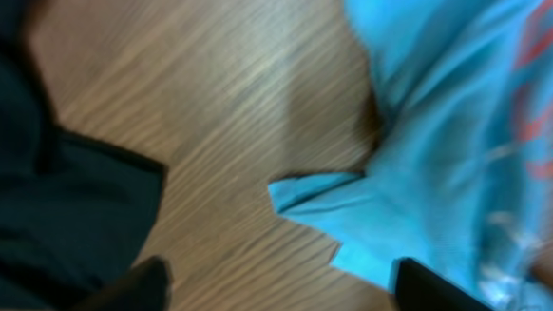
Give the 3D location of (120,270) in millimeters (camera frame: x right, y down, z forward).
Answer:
(-142, 105, 280)

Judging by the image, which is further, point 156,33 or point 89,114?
point 89,114

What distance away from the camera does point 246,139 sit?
21.5 cm

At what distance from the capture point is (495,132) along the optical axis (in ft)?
0.52

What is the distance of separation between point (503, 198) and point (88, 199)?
0.29 meters

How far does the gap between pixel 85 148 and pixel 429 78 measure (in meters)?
0.24

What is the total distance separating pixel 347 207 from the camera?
0.22m

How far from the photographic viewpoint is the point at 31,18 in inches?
8.16

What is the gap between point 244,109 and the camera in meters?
0.21

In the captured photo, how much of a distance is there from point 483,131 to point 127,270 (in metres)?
0.29

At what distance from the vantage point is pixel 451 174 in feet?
0.55

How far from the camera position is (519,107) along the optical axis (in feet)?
0.50

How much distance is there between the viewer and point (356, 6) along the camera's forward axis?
0.17 m

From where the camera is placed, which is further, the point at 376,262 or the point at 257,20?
the point at 376,262

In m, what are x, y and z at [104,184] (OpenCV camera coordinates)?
(-0.137, 0.024, 0.246)

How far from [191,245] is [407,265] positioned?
0.21 meters

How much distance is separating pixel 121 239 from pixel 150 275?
0.693 feet

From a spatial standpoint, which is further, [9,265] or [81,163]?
[9,265]

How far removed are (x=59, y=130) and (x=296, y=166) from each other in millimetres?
184

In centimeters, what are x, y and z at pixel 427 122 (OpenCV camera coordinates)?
(8.1, -1.8, 16.4)

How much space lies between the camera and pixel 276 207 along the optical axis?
0.23 meters

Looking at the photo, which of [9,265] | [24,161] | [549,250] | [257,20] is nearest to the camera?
[257,20]

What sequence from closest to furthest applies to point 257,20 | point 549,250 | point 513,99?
point 513,99 < point 257,20 < point 549,250
